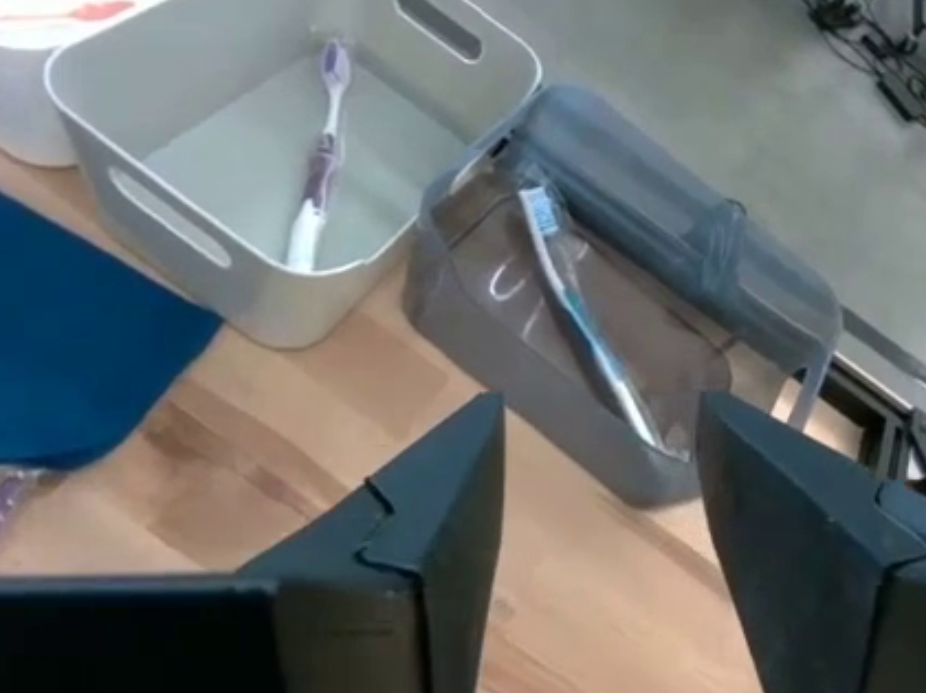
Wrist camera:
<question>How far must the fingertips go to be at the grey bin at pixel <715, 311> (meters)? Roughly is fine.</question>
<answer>about 0.33 meters</answer>
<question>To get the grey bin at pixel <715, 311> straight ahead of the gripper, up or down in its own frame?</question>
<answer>down</answer>
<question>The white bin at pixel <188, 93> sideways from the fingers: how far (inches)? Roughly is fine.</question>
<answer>7 inches to the left</answer>
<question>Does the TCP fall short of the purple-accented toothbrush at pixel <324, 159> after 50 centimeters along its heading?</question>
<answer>no</answer>
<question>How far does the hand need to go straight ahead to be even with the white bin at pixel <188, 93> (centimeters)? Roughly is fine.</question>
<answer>about 26 centimeters</answer>
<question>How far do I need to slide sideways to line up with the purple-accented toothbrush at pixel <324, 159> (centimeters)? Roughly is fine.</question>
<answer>13 centimeters to the left</answer>
